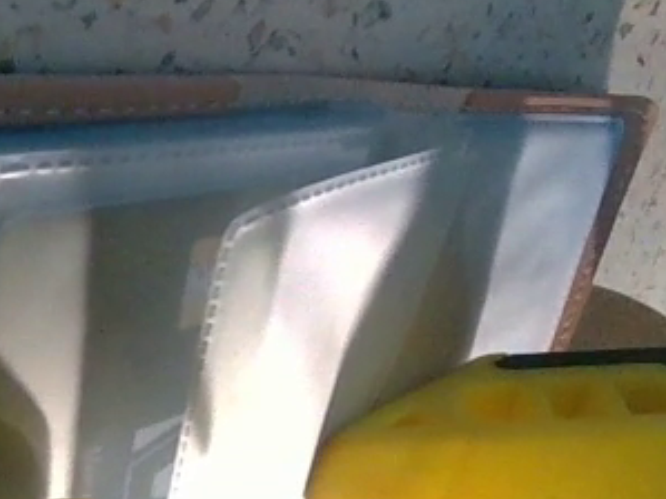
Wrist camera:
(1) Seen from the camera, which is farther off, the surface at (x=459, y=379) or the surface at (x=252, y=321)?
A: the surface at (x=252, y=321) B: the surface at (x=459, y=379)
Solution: B
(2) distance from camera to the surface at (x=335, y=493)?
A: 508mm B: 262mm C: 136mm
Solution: C
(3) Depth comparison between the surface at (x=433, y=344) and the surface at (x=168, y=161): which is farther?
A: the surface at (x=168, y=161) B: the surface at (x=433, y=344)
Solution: B
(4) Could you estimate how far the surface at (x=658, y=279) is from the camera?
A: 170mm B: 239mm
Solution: B
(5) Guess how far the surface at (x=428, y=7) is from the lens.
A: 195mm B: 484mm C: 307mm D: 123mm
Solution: D
